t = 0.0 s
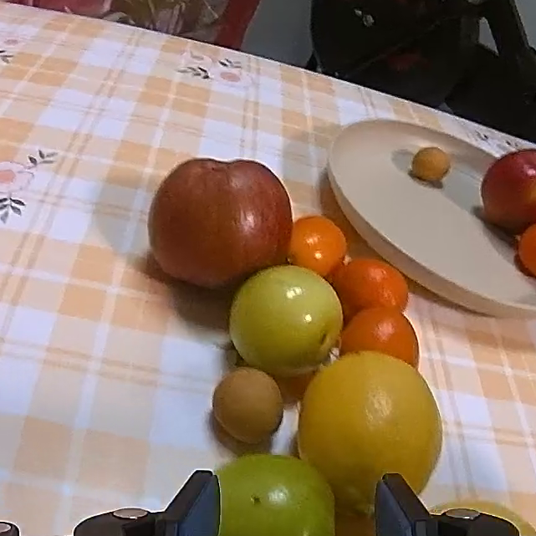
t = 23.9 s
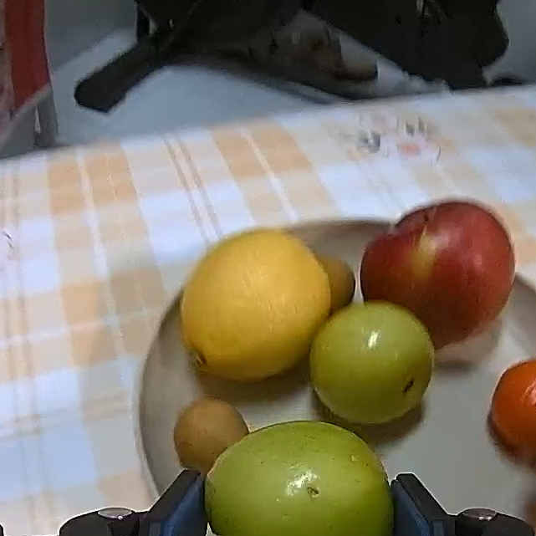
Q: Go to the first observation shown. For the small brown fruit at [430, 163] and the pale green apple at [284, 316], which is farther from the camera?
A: I think the small brown fruit.
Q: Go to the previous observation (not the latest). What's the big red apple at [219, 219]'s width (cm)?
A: My estimate is 6.4cm.
